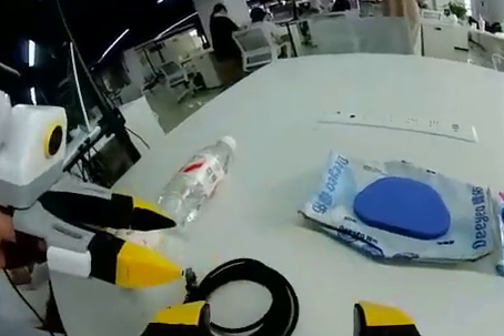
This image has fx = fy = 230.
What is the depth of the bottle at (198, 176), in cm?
33.1
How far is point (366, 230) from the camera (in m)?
0.227
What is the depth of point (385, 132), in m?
0.345
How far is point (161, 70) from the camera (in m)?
3.731
